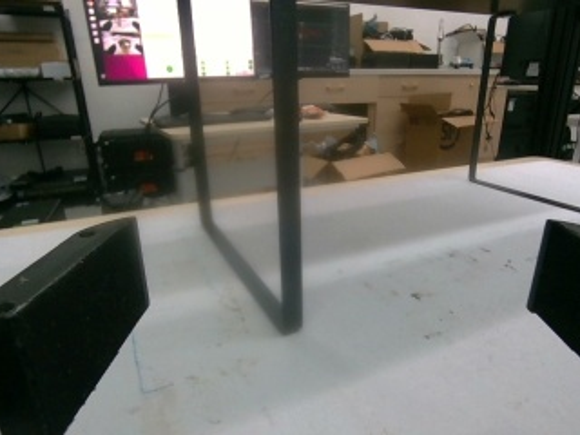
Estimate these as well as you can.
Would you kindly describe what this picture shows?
Two black gripper jaws are over a white, slightly marked surface with dark rectangular frames standing on it, in a cluttered room with a lit screen, shelves and cardboard boxes behind.
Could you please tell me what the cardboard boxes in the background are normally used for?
Cardboard boxes are normally used for storing or transporting items.
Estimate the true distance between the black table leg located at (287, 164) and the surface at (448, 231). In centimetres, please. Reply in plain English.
The straight-line distance between the black table leg located at (287, 164) and the surface at (448, 231) is 23.1 centimetres.
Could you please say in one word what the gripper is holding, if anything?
Nothing
